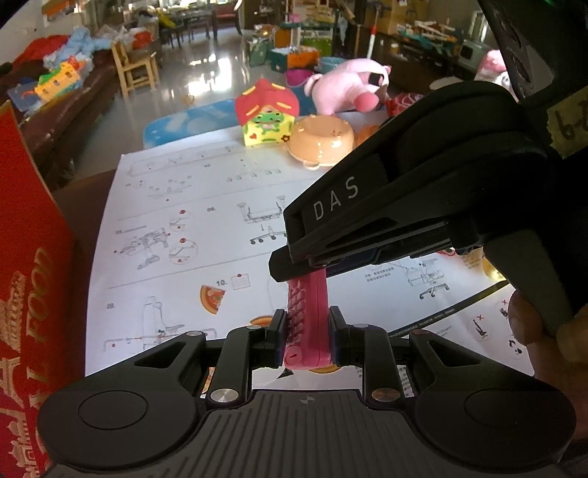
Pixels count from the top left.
Relative to the camera, the pink toy phone @ <307, 324> sits at a depth of 13.1 centimetres.
The 3D distance between the pink toy phone @ <307, 324> and the white instruction sheet @ <191, 206> comes to 26.8 centimetres.
The camera sees the spot at <301, 301> at a depth of 13.9 centimetres.
The depth of the pink plush @ <349, 88> is 39.3 centimetres.
